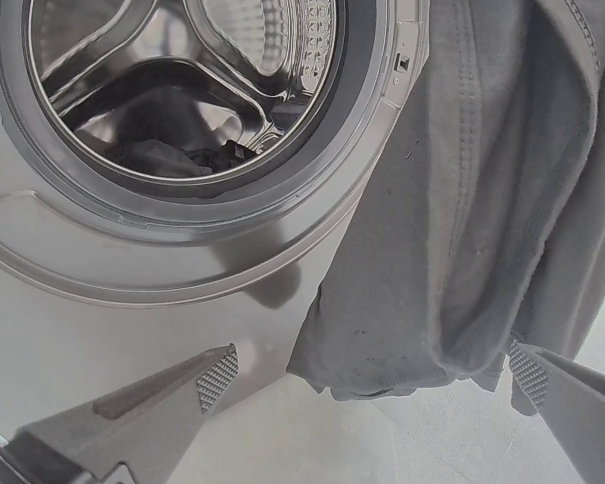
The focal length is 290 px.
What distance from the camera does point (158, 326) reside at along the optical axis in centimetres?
24.7

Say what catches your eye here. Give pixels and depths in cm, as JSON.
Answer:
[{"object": "shiny steel drum", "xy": [167, 23], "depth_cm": 33.2}]

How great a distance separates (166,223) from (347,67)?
0.235 m

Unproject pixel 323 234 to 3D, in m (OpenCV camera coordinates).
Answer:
(0.023, -0.009, 0.329)

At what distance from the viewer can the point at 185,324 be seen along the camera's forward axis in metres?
0.266

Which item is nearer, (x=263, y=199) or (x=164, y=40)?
(x=263, y=199)

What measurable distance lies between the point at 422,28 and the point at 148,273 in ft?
1.223

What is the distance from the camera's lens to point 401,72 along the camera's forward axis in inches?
10.94

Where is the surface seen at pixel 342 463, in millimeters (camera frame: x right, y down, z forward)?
(39, 299, 340)

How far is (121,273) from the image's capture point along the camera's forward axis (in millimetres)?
215

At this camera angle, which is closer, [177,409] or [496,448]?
[177,409]

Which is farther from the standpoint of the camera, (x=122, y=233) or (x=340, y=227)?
(x=340, y=227)

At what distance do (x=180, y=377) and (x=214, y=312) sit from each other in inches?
8.17

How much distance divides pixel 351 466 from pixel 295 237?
315mm

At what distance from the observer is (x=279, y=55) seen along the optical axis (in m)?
0.486

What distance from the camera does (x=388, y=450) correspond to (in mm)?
354

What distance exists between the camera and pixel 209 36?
1.253ft

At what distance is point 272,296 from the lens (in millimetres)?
325
